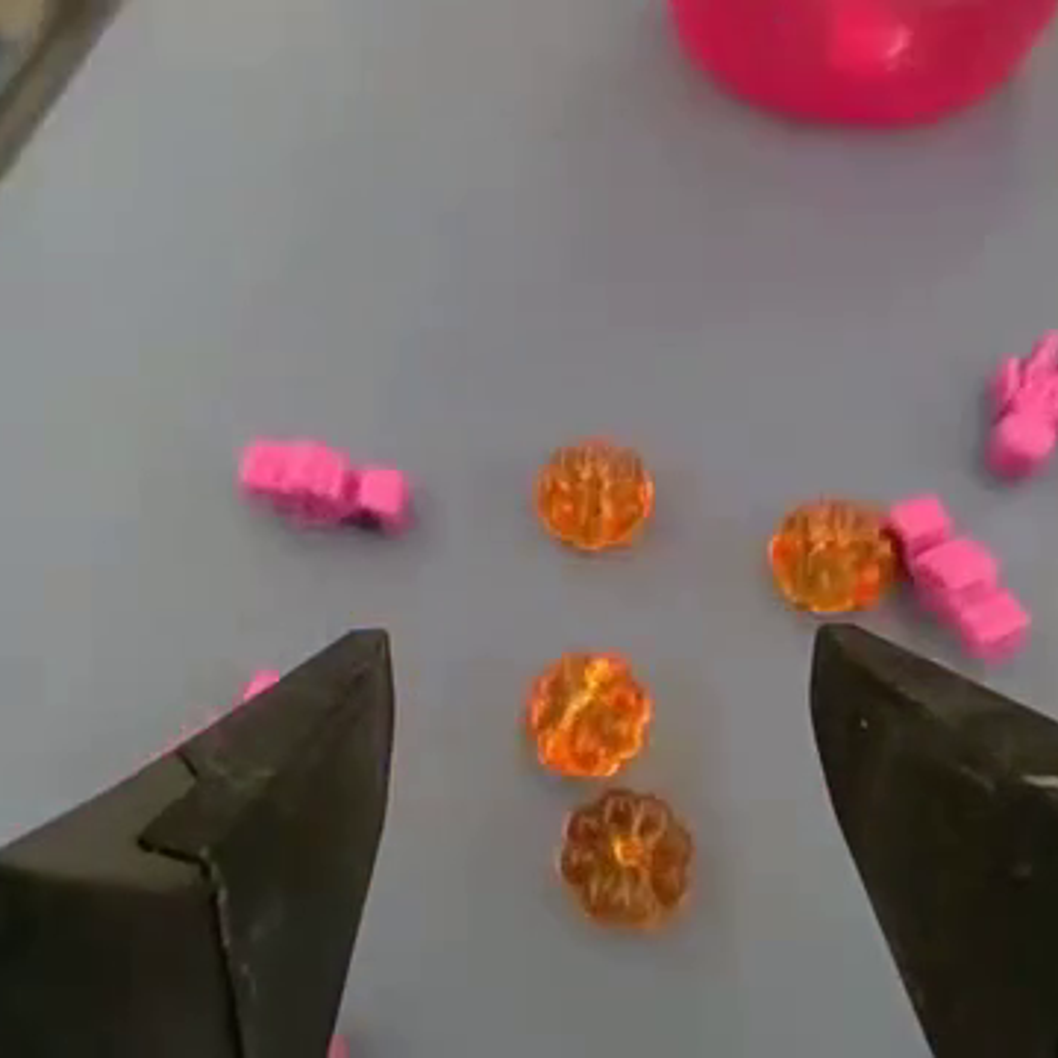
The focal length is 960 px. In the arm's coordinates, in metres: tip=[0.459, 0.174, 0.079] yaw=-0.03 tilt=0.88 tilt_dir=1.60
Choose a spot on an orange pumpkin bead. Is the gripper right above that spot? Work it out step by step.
Orange pumpkin bead: at (627, 839)
Where the gripper would land: (598, 830)
Error right in the image: about 0.005 m
Error up in the image: about -0.002 m
Image right, in the arm's axes = (cos(yaw), sin(yaw)) = (cos(-0.03), sin(-0.03)) = (1.000, -0.030)
Image up, in the arm's axes = (-sin(yaw), cos(yaw)) = (0.030, 1.000)
Move = error right * image right + error up * image up = 0.005 * (1.000, -0.030) + (-0.002) * (0.030, 1.000) = (0.005, -0.002) m
New position = tip + move = (0.459, 0.174) + (0.005, -0.002) = (0.464, 0.172) m
Length of the move = sqrt(0.005^2 + (-0.002)^2) = 0.005 m
Lined up (within 0.02 m)? 0.005 < 0.02, so yes
